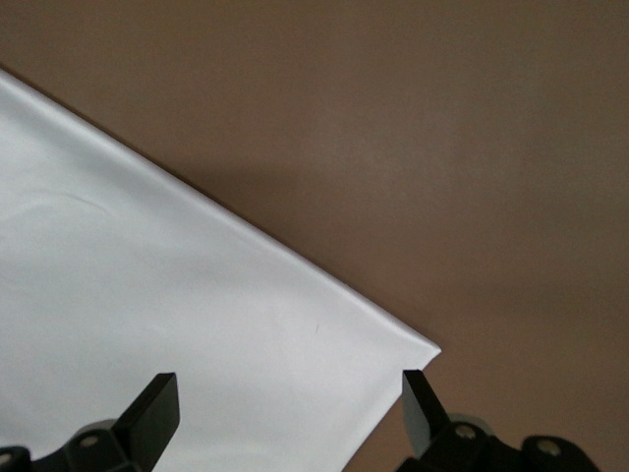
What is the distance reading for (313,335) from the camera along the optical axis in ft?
1.30

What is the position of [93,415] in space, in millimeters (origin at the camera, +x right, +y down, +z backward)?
(-239, 191, -404)

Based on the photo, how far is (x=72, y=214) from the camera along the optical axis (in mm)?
369

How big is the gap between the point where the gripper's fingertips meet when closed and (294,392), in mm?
265

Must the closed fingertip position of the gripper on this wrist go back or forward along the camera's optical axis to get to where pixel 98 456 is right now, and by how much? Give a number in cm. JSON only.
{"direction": "back", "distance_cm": 6.7}

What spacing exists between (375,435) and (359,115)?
343 mm

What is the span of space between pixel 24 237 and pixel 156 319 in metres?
0.15

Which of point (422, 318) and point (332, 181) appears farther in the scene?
point (422, 318)

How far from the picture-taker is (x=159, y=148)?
1.199 feet

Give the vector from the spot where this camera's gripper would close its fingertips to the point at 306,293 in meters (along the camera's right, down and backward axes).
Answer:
(0.000, -0.003, -0.224)

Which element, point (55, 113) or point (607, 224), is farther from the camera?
point (607, 224)

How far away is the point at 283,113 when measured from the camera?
0.36 m

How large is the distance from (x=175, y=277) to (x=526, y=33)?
16.33 inches

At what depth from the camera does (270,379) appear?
403 mm

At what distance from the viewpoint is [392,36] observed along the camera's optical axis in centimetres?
35.5

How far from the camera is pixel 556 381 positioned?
0.42 meters

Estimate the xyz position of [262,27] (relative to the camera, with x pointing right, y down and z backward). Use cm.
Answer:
(-5.0, -19.5, -35.1)

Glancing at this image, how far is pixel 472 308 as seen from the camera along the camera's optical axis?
401mm

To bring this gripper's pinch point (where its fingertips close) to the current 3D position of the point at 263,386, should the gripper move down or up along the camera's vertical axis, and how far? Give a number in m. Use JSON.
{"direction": "down", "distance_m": 0.100}

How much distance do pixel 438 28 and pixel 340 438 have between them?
431 millimetres

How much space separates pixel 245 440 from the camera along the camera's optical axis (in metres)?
0.41

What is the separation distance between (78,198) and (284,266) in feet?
0.69

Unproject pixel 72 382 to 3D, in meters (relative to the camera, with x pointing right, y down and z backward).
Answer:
(-0.258, 0.152, -0.397)

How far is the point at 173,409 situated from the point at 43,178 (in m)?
0.33

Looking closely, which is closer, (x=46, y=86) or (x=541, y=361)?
(x=46, y=86)
